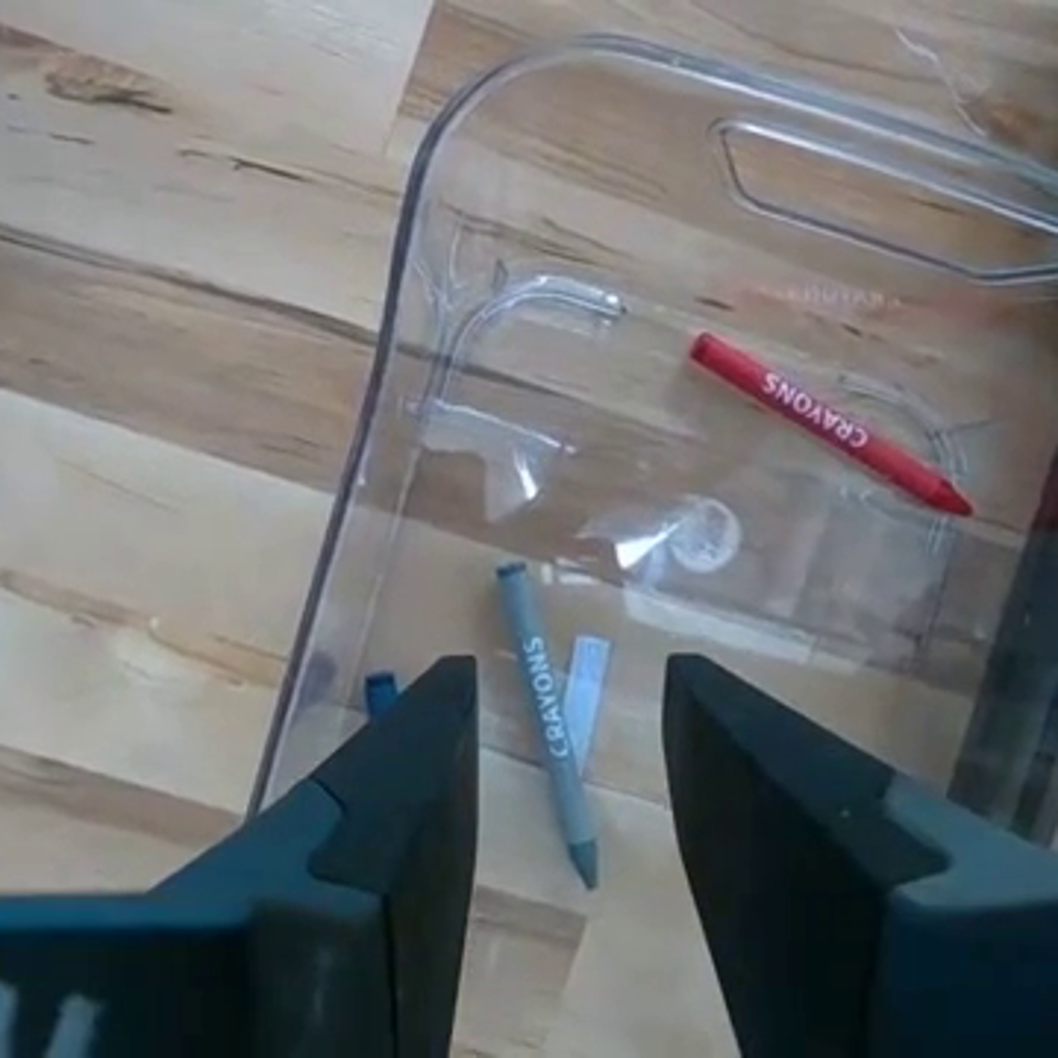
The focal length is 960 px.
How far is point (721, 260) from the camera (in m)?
0.26
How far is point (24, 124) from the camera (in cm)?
24.3
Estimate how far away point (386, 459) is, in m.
0.25
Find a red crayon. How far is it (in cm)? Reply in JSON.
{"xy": [830, 427], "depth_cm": 25.3}
